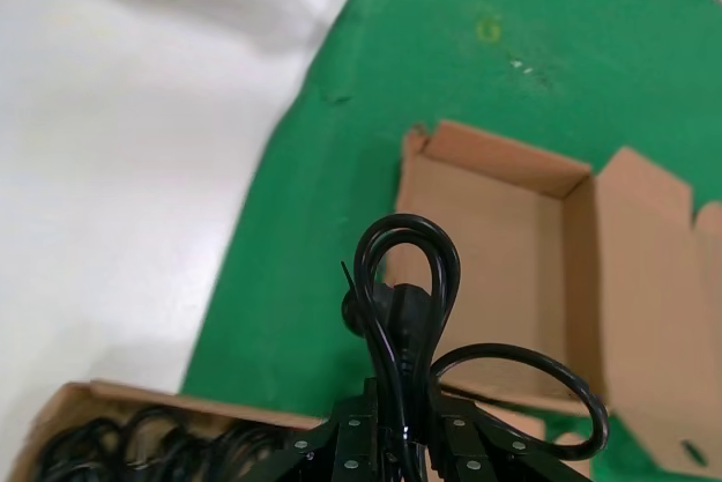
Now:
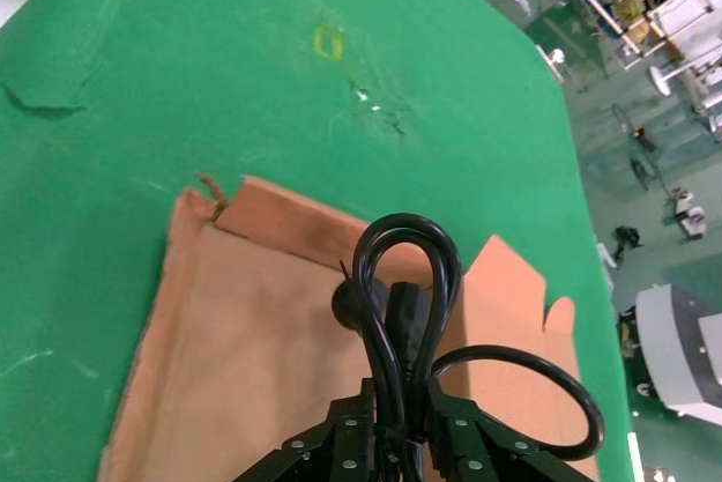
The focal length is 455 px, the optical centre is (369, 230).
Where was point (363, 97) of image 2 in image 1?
[517, 64]
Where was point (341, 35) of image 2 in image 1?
[497, 22]
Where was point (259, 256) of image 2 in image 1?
[452, 172]
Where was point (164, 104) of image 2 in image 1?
[389, 90]
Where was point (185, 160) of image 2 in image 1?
[404, 120]
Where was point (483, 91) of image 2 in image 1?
[631, 40]
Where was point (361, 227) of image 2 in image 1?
[515, 145]
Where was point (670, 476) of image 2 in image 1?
out of view
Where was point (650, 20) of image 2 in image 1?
out of view
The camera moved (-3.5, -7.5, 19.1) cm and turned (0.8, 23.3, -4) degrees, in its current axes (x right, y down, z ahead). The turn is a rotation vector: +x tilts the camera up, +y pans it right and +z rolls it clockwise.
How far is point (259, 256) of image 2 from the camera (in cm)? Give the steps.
Match in image 1: (452, 172)
Lens distortion: small
Corrected for the turn = (452, 172) rotated by (-0.8, -23.3, 4) degrees = (268, 177)
Parallax in y = 177 - 256 = -79 px
Pixels from centre = 177 - 230 = -53 px
Depth = (focal length × move down - pixels from centre × move ahead) / parallax = (455 × (-7.5) - (-53) × 19.1) / (-79) = (-3412.5 - (-1012.3)) / (-79) = -2400.2 / (-79) = 30.4 cm
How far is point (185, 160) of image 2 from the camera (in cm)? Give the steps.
Match in image 1: (404, 120)
Lens distortion: small
Corrected for the turn = (404, 120) rotated by (-0.8, -23.3, 4) degrees = (222, 118)
Parallax in y = 118 - 160 = -42 px
Pixels from centre = 118 - 230 = -112 px
Depth = (focal length × move down - pixels from centre × move ahead) / parallax = (455 × (-7.5) - (-112) × 19.1) / (-42) = (-3412.5 - (-2139.2)) / (-42) = -1273.3 / (-42) = 30.3 cm
